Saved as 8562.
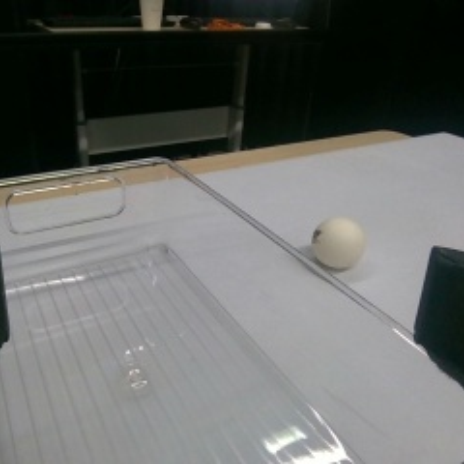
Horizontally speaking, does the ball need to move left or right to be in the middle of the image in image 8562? left
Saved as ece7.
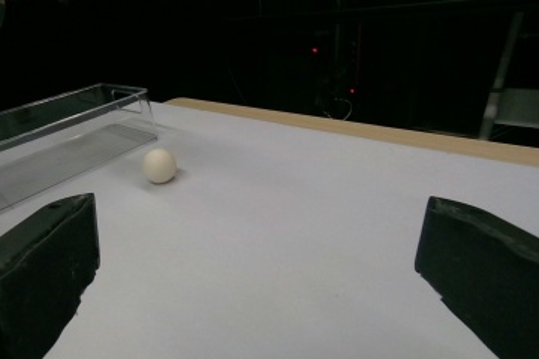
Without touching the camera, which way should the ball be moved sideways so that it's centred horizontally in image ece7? right
